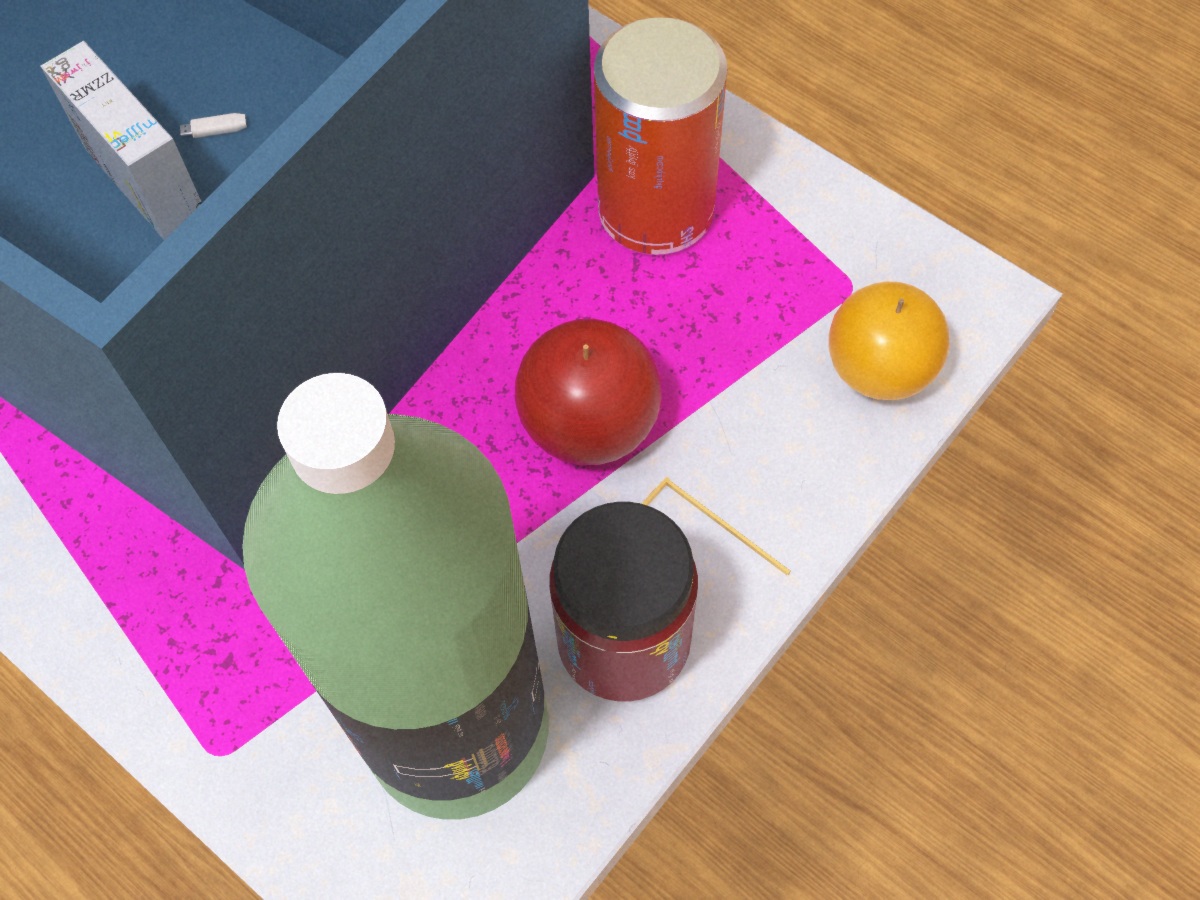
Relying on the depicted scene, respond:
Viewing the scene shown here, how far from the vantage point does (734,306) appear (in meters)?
0.763

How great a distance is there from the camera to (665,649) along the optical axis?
0.606 metres

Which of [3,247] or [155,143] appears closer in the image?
[3,247]

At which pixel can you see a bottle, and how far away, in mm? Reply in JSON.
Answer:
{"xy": [401, 596], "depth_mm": 420}

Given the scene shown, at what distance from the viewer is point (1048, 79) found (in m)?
1.923

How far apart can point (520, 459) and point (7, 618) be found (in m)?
0.267

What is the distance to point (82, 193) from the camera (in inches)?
31.57

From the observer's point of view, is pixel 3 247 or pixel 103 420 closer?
pixel 3 247

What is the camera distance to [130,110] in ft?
2.413

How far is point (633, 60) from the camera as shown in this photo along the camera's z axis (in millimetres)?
684

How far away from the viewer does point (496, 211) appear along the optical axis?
71.8 centimetres

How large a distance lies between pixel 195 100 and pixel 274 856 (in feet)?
1.480

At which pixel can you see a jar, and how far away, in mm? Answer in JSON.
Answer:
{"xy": [623, 600], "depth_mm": 582}

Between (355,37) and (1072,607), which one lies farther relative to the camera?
(1072,607)

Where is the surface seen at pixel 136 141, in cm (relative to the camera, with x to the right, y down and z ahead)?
(-24.2, -16.1, 72.6)

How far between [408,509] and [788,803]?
116.3 cm

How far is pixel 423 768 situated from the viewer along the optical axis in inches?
21.81

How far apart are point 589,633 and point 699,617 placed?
0.104 metres

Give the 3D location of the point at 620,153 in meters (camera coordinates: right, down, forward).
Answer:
(0.010, -0.151, 0.706)
